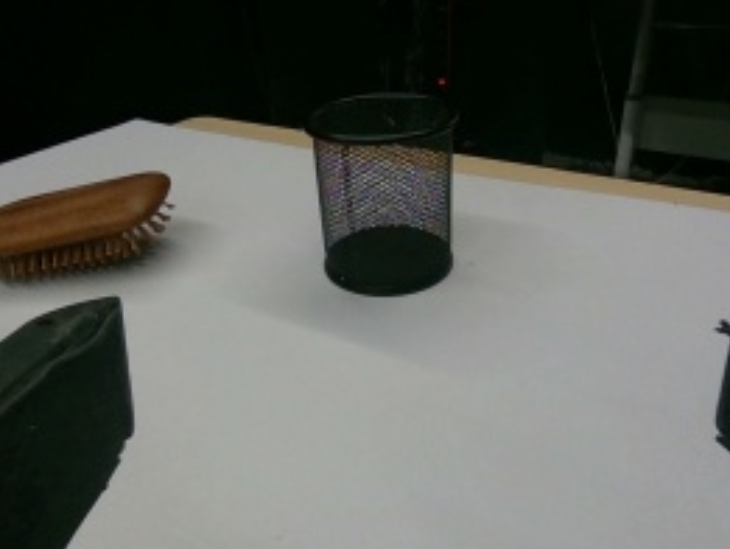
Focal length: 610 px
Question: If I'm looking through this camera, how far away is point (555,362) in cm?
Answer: The range from the camera to point (555,362) is 30.2 cm.

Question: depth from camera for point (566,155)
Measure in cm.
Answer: Point (566,155) appears at a camera distance of 214.6 cm.

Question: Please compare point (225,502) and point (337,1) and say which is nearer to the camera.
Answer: Comparing point (225,502) and point (337,1), the smaller distance from the camera belongs to point (225,502).

